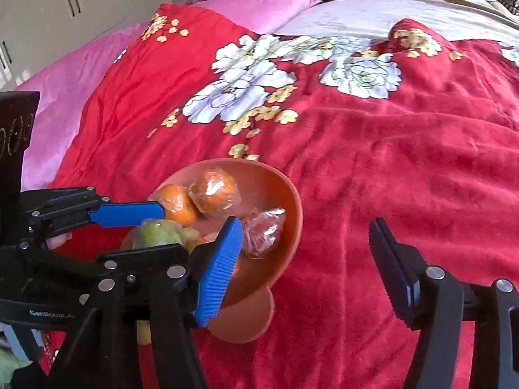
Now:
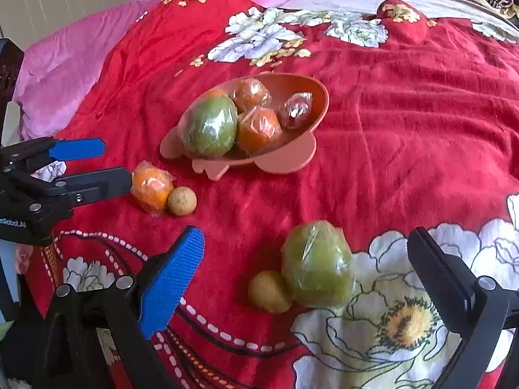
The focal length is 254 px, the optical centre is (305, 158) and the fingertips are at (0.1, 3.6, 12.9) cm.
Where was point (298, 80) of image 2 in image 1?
[272, 177]
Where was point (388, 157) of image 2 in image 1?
[369, 333]
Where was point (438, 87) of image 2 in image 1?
[464, 184]
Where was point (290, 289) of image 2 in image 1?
out of view
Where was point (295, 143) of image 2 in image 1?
[250, 301]
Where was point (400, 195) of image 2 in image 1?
out of view
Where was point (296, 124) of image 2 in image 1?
[262, 254]
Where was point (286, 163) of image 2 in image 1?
[238, 329]
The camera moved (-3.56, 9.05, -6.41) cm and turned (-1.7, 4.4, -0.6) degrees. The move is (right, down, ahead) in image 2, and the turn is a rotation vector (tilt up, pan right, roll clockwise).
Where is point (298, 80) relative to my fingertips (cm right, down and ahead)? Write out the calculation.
In image 1: (272, 177)
Lens distortion: small
With the camera's turn undone = (272, 177) rotated by (1.7, -4.4, 0.6) degrees = (252, 169)
Parallax in y = 169 − 80 = 89 px
Pixels from centre = 169 − 158 = 11 px
Depth = (focal length × move down − pixels from centre × move ahead) ÷ parallax = (254 × 9.05 − 11 × (-6.41)) ÷ 89 = (2298.7 − (-70.51)) ÷ 89 = 2369.21 ÷ 89 = 26.6 cm
Right of the camera ≈ -0.7 cm
Down from the camera ≈ -8.5 cm
From the fingertips = (right, down, depth) − fingertips = (-0.7, -8.5, 26.6) − (0.1, 3.6, 12.9) = (-0.8, -12.1, 13.7) cm
Between the fingers? no
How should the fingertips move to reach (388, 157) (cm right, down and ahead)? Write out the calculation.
In image 1: (369, 333)
Lens distortion: too large to triangulate
Depth by eye ≈ 17.7 cm
Right of the camera ≈ 6.0 cm
Down from the camera ≈ -0.1 cm
From the fingertips = (right, down, depth) − fingertips = (6.0, -0.1, 17.7) − (0.1, 3.6, 12.9) = (5.9, -3.7, 4.8) cm
Between the fingers? no
